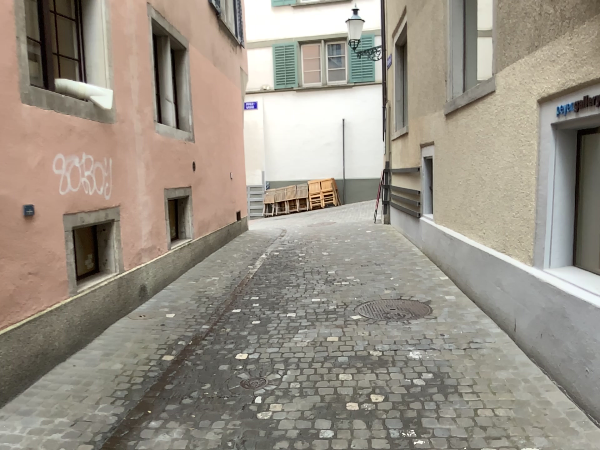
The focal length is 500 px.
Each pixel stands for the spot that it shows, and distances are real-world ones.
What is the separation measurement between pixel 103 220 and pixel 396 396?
2.90 meters

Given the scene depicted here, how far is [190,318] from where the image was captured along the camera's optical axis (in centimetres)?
487

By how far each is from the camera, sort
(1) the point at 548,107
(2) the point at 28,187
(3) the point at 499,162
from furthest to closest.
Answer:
(3) the point at 499,162 > (2) the point at 28,187 > (1) the point at 548,107

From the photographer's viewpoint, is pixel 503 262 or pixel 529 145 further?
pixel 503 262

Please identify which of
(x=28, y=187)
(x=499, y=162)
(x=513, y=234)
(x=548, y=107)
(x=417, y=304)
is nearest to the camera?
(x=548, y=107)

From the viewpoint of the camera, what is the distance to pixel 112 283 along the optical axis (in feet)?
14.9

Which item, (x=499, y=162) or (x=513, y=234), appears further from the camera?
(x=499, y=162)

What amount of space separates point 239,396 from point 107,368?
113 cm

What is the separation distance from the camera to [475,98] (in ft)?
15.7

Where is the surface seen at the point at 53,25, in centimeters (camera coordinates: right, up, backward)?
(-199, 165, -411)

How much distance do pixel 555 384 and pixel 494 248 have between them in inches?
58.9

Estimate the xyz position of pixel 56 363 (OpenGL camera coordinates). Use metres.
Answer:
(-1.76, -1.02, -3.67)

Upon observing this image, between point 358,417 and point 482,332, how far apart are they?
165 cm

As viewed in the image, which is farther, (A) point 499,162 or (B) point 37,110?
(A) point 499,162

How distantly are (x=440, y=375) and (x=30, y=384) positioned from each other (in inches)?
109

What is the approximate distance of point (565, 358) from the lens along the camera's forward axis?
3023 millimetres

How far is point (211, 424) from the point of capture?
9.51 feet

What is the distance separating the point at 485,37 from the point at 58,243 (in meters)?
4.04

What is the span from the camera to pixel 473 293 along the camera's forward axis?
15.8ft

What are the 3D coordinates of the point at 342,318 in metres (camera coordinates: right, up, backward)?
(0.44, -0.87, -4.63)

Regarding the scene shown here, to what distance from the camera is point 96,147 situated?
4375 mm

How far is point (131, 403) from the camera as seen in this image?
10.5 ft

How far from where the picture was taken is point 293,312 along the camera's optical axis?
16.3 feet
